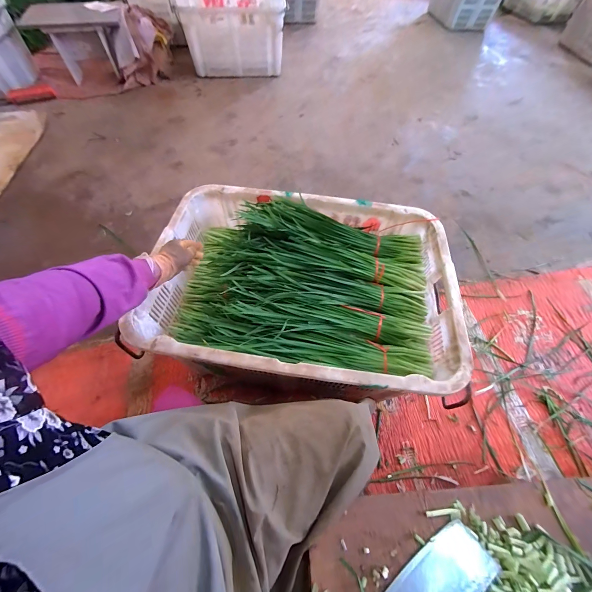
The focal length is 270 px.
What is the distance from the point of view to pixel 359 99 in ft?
5.744

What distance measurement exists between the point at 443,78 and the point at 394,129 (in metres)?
0.835

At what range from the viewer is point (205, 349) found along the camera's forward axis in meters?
0.489

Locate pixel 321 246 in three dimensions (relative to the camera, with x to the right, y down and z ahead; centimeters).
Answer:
(6.8, -13.2, 70.0)

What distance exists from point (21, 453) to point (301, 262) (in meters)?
0.553

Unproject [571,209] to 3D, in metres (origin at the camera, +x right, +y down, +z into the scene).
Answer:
(1.313, -0.411, 1.264)

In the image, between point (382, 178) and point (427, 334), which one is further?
point (382, 178)

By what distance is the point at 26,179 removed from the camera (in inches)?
53.23

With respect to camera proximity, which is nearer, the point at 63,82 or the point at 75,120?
the point at 75,120

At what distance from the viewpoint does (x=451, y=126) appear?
5.251ft

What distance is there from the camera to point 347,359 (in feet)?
1.840

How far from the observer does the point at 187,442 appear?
37.9 centimetres

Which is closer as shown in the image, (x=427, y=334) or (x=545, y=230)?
(x=427, y=334)

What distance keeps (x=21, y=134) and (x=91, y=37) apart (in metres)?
0.793

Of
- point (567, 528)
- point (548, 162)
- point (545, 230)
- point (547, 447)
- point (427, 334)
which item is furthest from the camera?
point (548, 162)

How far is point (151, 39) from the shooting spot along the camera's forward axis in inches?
67.07

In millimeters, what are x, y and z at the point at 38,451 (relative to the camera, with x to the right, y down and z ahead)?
(-188, 114, 194)

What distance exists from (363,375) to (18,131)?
2.337 metres

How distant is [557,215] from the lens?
4.057 feet

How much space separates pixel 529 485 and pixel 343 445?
32.1cm

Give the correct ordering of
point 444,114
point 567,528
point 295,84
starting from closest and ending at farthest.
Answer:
point 567,528 → point 444,114 → point 295,84

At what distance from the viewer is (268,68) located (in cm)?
181.3

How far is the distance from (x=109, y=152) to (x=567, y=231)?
7.570 ft
